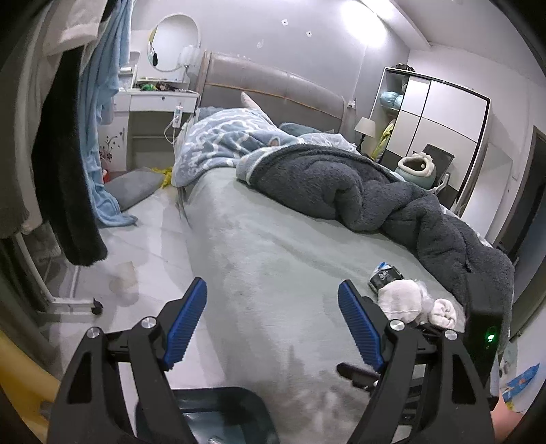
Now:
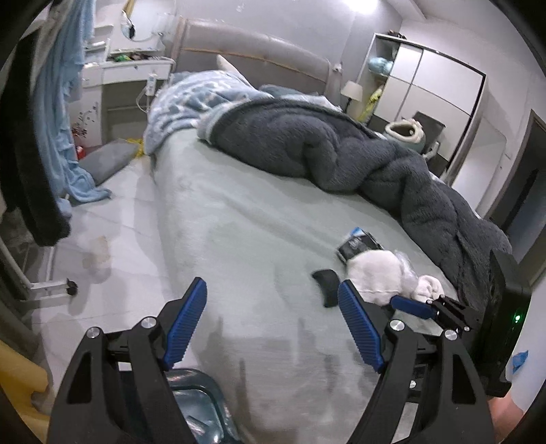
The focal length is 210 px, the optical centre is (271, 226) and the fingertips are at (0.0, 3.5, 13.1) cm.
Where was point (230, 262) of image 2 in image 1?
[285, 292]
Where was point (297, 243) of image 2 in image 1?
[338, 276]
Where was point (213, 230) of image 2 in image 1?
[266, 265]
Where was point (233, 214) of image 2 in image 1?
[282, 252]
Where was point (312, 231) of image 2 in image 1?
[349, 266]
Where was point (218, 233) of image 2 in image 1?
[271, 267]
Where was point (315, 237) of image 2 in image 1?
[351, 272]
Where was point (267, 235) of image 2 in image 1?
[313, 270]
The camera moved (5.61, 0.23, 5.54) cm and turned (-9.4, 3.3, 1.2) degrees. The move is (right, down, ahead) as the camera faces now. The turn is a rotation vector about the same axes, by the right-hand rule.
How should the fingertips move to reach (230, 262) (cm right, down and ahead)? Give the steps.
In image 1: (285, 292)
Lens distortion: small
Without the rotation = (285, 292) rotated by (9.4, -3.3, -1.2) degrees = (274, 255)
Shift in x = 274 − 230 = 44 px
Pixels from centre = 274 − 271 = 3 px
Depth = (focal length × move right − pixels from centre × move ahead) / shift = (210 × 5.61 − 3 × 5.54) / 44 = (1178.1 − 16.62) / 44 = 1161.48 / 44 = 26.4 cm
Right of the camera ≈ -5.3 cm
Down from the camera ≈ 4.7 cm
Offset = (right, down, depth) − fingertips = (-5.3, 4.7, 26.4) − (0.0, 3.5, 13.1) = (-5.3, 1.2, 13.3) cm
If I closed now, would that point be between the fingertips? no
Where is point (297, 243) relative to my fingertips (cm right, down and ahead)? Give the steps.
In image 1: (338, 276)
Lens distortion: too large to triangulate
Estimated depth ≈ 29.6 cm
Right of the camera = (x − centre x) × depth / focal length = (297 − 271) × 29.6 / 210 = 3.7 cm
Down from the camera = (y − centre y) × depth / focal length = (243 − 226) × 29.6 / 210 = 2.4 cm
Offset = (right, down, depth) − fingertips = (3.7, 2.4, 29.6) − (0.0, 3.5, 13.1) = (3.7, -1.1, 16.5) cm
If I closed now, would that point be between the fingertips? no
